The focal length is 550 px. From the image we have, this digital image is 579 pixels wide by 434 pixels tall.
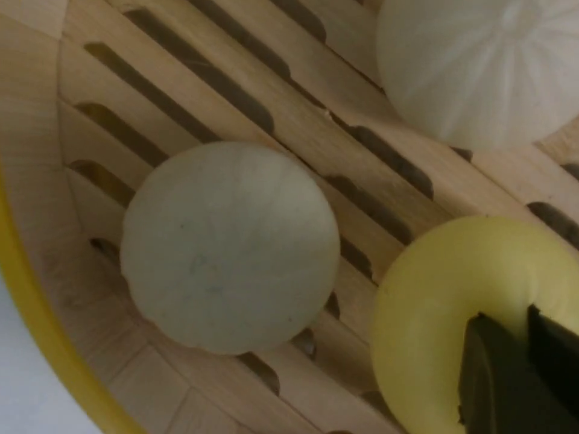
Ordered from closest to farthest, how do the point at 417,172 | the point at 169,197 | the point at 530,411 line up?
1. the point at 530,411
2. the point at 169,197
3. the point at 417,172

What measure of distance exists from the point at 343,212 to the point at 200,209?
0.163 ft

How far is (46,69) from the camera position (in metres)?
0.141

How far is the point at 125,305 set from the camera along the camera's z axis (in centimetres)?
15.3

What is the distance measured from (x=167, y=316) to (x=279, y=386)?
0.053 meters

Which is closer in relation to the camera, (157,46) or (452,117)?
(452,117)

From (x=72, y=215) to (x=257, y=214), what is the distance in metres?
0.061

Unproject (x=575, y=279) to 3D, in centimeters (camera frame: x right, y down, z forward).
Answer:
(6.0, 1.3, 11.5)

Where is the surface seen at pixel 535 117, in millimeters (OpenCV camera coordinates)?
(52, -21, 117)

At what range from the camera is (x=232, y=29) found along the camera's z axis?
0.492ft

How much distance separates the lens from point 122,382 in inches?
5.06

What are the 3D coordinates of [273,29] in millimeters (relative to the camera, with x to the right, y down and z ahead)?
(-4, -50, 147)

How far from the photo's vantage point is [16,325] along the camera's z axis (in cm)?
18.6

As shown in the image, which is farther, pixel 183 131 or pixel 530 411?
pixel 183 131

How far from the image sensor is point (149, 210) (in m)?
0.119

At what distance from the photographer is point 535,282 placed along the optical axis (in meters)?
0.110

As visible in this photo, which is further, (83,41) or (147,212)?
(83,41)

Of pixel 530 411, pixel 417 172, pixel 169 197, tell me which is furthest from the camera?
pixel 417 172

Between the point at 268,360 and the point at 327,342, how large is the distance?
18mm

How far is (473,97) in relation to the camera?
0.116 meters

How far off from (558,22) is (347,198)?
0.217 feet

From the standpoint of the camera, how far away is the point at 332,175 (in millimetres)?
149
